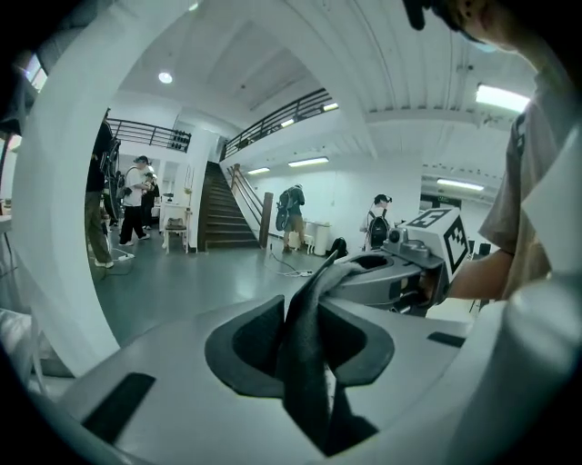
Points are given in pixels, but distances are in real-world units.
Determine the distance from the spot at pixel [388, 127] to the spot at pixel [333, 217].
About 2.18 metres.
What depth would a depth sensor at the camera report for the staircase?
3.05 metres.
